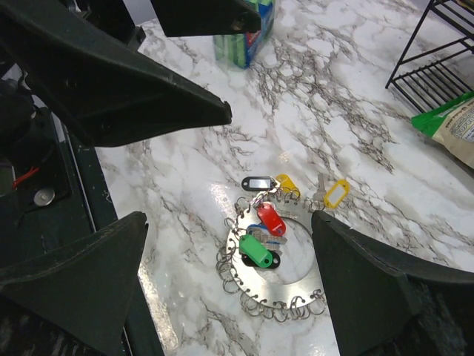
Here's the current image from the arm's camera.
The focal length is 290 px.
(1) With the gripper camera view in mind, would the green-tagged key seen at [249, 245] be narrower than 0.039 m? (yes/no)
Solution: yes
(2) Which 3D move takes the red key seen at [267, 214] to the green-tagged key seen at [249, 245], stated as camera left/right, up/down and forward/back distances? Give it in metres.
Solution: left 0.025 m; down 0.035 m; back 0.021 m
